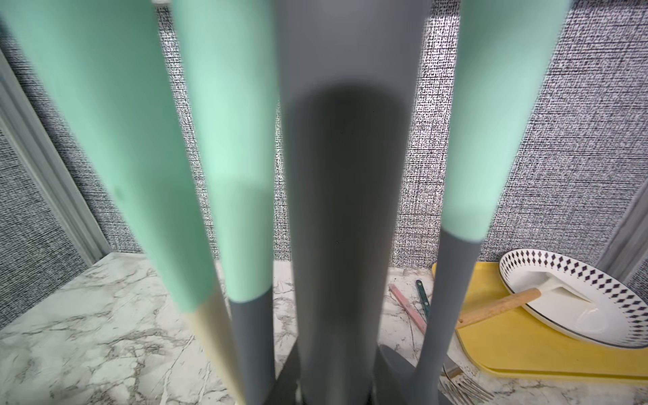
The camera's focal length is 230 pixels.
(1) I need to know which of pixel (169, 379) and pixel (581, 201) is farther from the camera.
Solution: Pixel (581, 201) is deeper.
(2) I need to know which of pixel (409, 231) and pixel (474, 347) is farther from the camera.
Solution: Pixel (409, 231) is deeper.
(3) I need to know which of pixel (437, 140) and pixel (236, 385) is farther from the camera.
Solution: Pixel (437, 140) is deeper.
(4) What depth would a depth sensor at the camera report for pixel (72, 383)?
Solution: I'd say 0.312 m.
